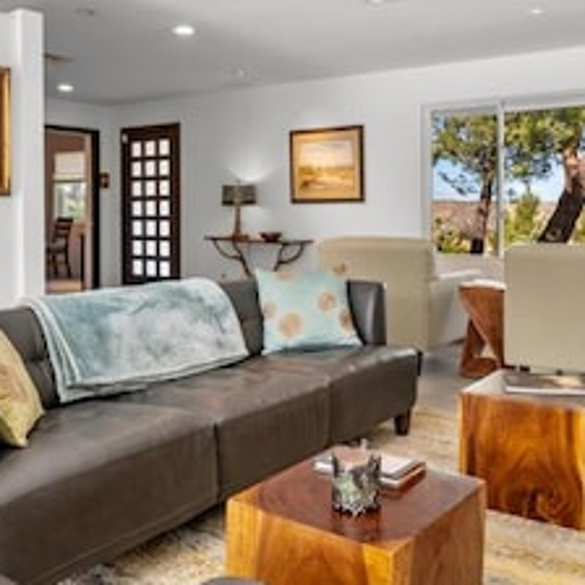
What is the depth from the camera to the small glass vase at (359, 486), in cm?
176.2
